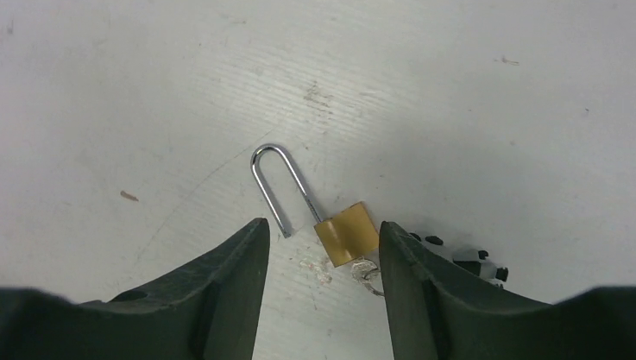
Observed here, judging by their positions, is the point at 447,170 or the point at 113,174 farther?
the point at 113,174

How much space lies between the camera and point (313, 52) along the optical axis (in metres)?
0.208

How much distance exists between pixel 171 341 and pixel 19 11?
0.881 ft

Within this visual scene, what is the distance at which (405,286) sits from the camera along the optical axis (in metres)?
0.096

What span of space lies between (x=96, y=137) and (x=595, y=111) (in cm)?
28.5

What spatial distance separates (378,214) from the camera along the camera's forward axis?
0.692 ft

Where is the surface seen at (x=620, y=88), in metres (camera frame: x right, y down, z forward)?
(0.156, -0.047, 0.186)

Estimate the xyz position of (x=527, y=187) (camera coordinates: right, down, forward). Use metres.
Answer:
(0.113, 0.004, 0.198)

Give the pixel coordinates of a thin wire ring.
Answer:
(368, 273)

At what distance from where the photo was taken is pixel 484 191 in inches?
7.92

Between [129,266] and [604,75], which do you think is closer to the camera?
[604,75]

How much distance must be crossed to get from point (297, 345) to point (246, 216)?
0.277ft

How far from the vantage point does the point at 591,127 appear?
0.623 feet

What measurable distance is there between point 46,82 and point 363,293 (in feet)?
0.760

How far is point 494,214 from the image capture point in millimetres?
202

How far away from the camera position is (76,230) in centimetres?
24.1

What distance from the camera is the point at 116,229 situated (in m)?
0.236
